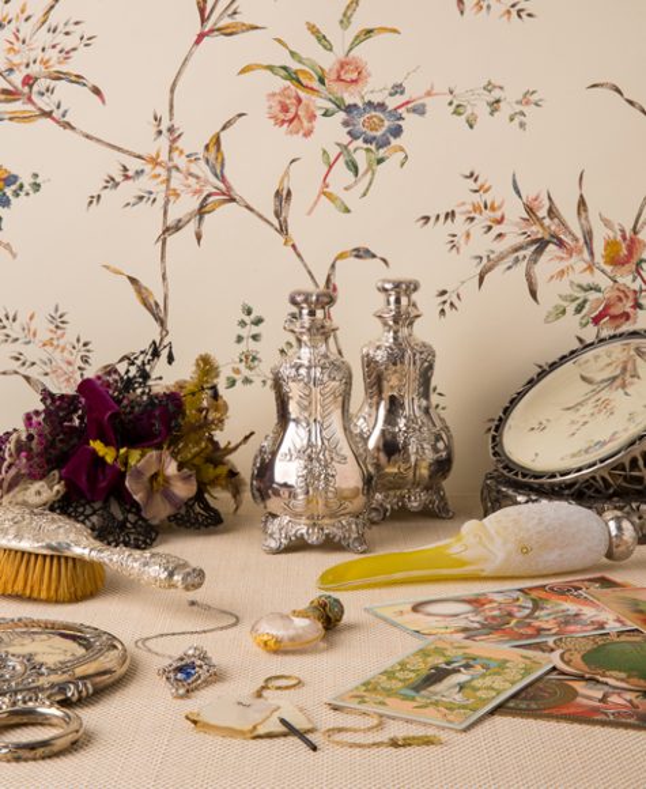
| straight-line distance the silver perfume bottle @ x=312, y=442 to the vintage postcard @ x=509, y=614 | 17.5 centimetres |
| range the silver chain @ x=195, y=604 to the surface at x=373, y=236 | 32.5 centimetres |
| the silver perfume bottle @ x=312, y=442 depth | 104.7 centimetres |
